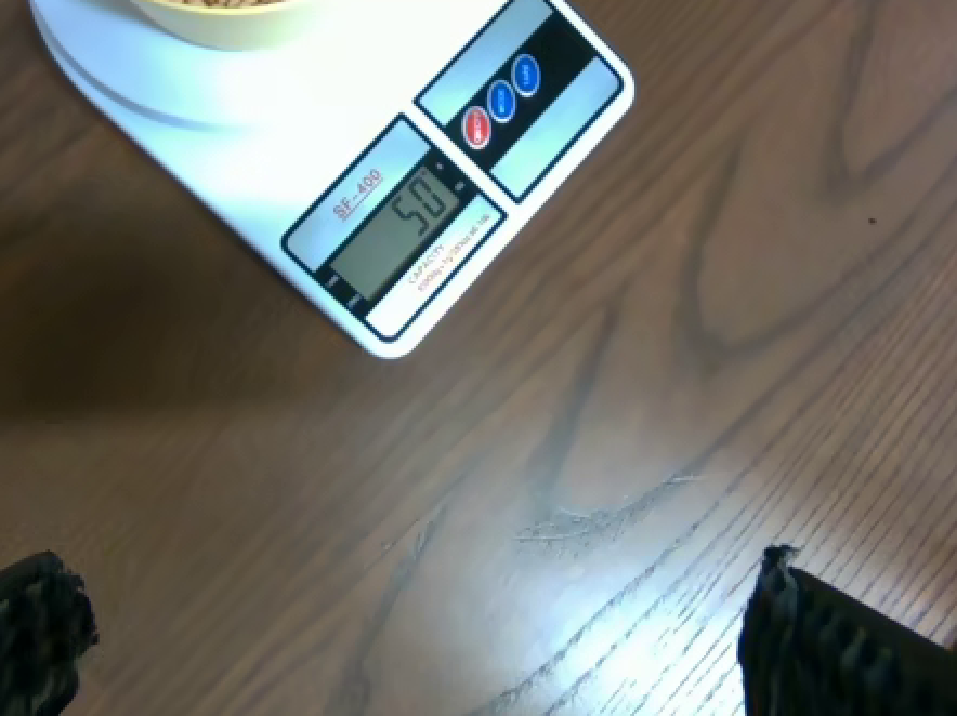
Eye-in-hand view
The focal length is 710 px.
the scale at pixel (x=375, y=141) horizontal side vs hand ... Left.
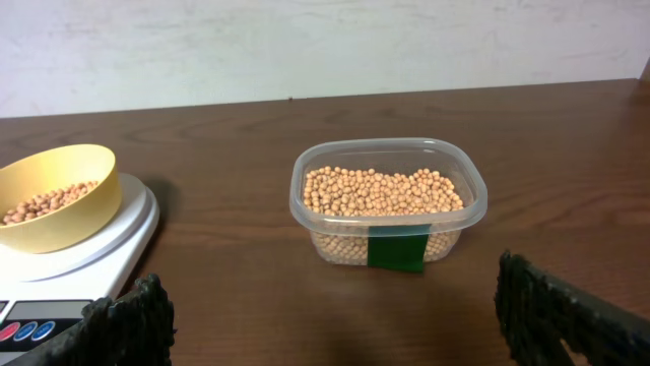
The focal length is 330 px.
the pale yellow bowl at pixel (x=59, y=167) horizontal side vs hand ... Left.
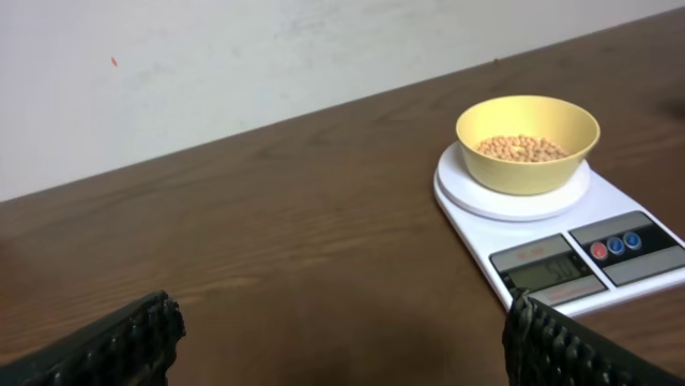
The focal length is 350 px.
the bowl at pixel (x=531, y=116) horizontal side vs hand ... Right.
